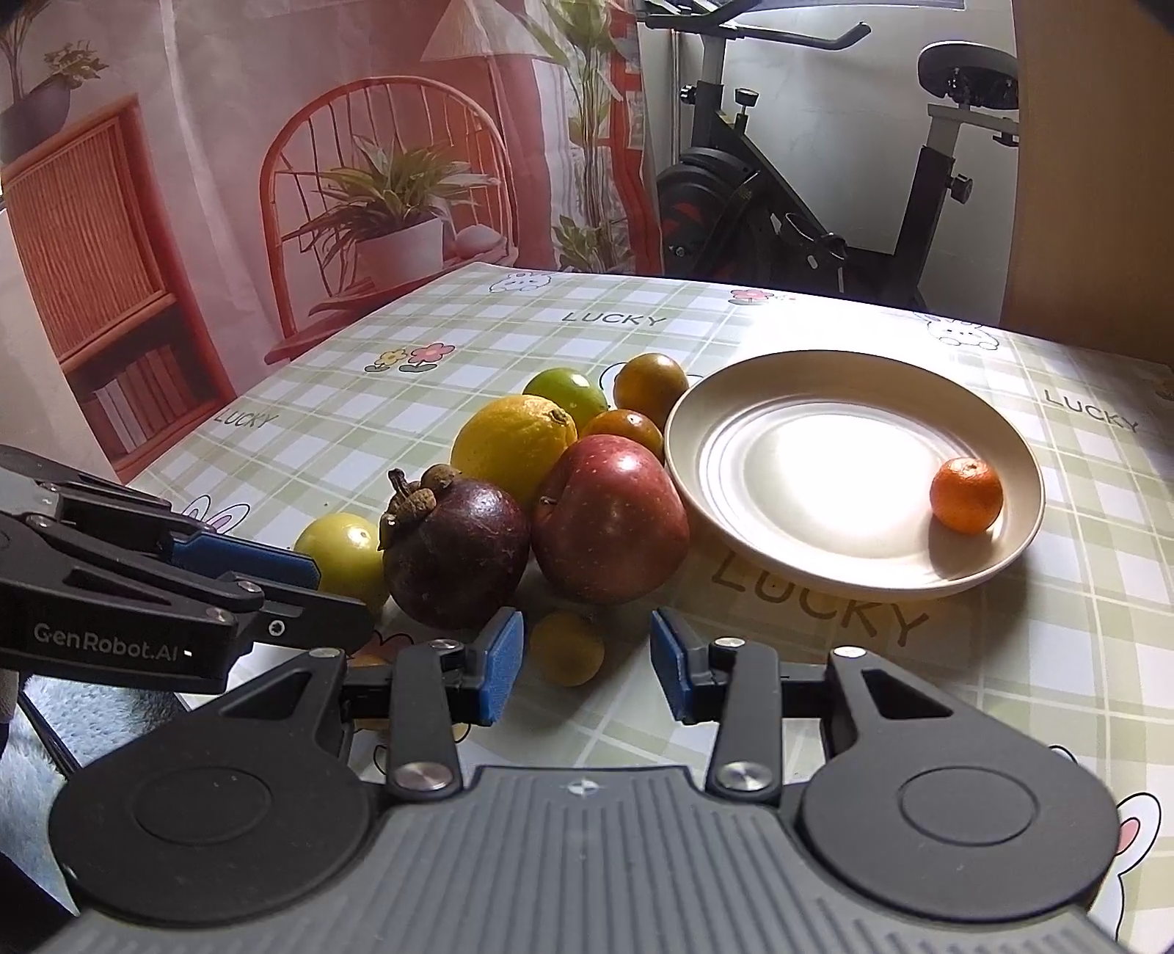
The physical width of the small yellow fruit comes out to 26 mm.
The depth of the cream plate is 260 mm.
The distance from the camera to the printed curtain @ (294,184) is 591 mm.
